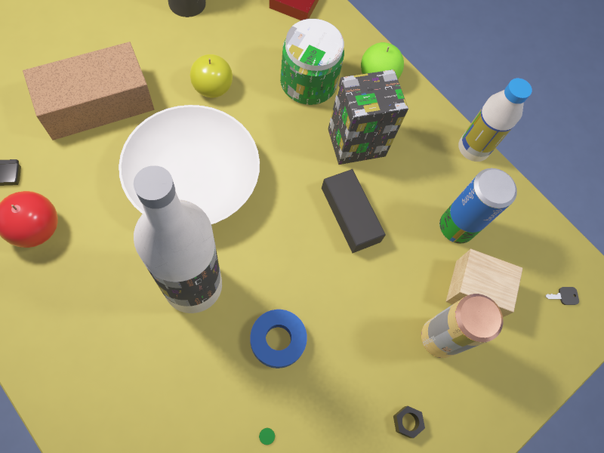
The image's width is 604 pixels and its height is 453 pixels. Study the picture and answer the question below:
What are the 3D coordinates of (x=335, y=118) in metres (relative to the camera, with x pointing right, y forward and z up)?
(0.047, 0.742, 0.151)

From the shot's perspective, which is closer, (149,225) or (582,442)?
(149,225)

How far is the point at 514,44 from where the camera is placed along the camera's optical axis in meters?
1.966

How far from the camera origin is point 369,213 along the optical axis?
28.15 inches

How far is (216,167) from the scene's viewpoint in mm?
751

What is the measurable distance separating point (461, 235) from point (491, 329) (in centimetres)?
17.9

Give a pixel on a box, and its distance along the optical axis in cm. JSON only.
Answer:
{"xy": [88, 90], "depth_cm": 71.2}

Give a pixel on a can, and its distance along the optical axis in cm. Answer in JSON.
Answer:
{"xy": [478, 205], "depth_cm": 63.8}

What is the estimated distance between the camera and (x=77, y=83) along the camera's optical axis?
0.714 m

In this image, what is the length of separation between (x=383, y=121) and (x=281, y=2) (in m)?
0.308

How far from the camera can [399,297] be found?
0.710m

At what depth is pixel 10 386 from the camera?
2.056 ft

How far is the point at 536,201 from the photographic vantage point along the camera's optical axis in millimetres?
782

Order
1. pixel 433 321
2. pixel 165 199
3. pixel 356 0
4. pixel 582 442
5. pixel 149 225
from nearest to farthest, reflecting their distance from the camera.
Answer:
pixel 165 199, pixel 149 225, pixel 433 321, pixel 582 442, pixel 356 0

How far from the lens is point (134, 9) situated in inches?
33.31

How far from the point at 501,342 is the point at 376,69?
0.425m

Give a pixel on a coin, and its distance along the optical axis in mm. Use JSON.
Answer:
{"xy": [266, 436], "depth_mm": 629}

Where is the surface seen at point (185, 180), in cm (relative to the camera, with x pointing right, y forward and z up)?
(-16.3, 74.0, 6.4)

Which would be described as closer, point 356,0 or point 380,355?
point 380,355

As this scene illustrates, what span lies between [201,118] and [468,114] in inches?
52.04
